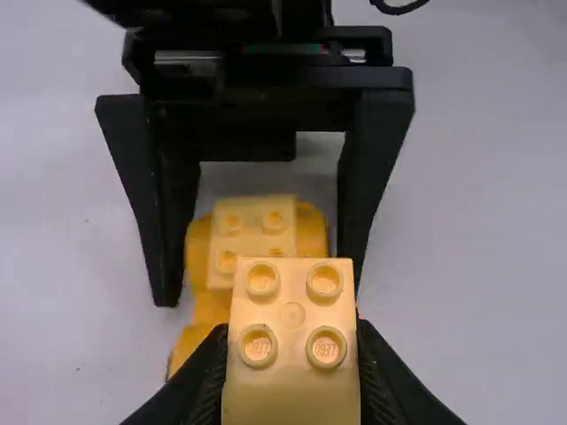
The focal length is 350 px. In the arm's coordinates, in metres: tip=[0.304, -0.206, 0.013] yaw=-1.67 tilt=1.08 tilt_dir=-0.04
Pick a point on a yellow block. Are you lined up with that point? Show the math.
Yellow block: pixel (292, 393)
Going straight down, the gripper lands at: (292, 341)
Gap right in the picture ≈ 0.000 m
Gap up in the picture ≈ -0.015 m
Picture right, in the arm's axes = (cos(yaw), sin(yaw)) = (cos(-1.67), sin(-1.67)) = (-0.099, -0.995)
Picture up, in the arm's axes = (-sin(yaw), cos(yaw)) = (0.995, -0.099)
Move = gap right · picture right + gap up · picture up = 0.000 · (-0.099, -0.995) + (-0.015) · (0.995, -0.099) = (-0.015, 0.001) m
New position = tip + move = (0.304, -0.206) + (-0.015, 0.001) = (0.289, -0.205) m
Distance to move = √((-0.015)² + 0.001²) = 0.015 m
Lined up (within 0.02 m)? 0.015 < 0.02, so yes
